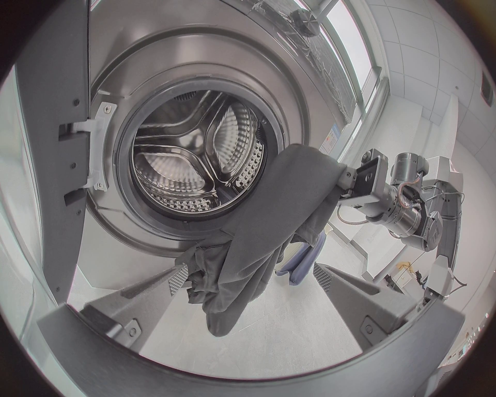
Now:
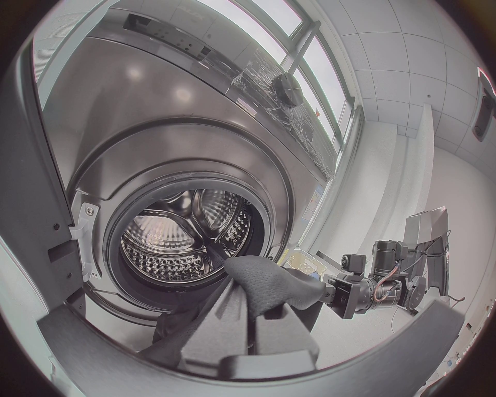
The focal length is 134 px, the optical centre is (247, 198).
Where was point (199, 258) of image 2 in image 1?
[209, 200]
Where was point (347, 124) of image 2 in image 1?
[371, 93]
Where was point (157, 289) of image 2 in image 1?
[165, 215]
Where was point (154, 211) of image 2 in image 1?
[167, 148]
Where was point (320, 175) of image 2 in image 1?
[337, 113]
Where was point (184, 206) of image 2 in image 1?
[196, 145]
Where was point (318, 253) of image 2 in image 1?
hidden
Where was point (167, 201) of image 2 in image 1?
[179, 136]
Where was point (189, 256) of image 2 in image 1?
[199, 198]
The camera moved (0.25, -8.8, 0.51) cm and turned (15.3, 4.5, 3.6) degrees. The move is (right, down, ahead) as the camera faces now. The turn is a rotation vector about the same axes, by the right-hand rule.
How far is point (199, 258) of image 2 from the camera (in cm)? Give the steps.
Match in image 1: (209, 200)
Lens distortion: too large to triangulate
Depth ≈ 53.1 cm
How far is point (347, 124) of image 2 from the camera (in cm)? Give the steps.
Match in image 1: (371, 93)
Lens distortion: too large to triangulate
Depth ≈ 179.1 cm
